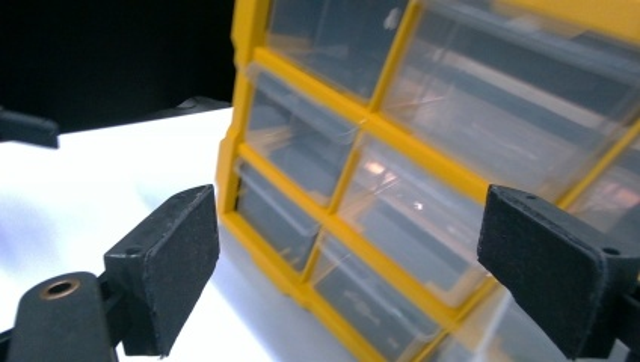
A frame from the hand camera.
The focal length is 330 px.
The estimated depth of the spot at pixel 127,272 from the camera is 6.4 centimeters.
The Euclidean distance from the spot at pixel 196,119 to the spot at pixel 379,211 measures 43.3 centimeters.
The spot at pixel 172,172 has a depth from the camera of 44.4 centimeters.
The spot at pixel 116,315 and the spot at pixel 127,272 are 0.8 centimeters apart.
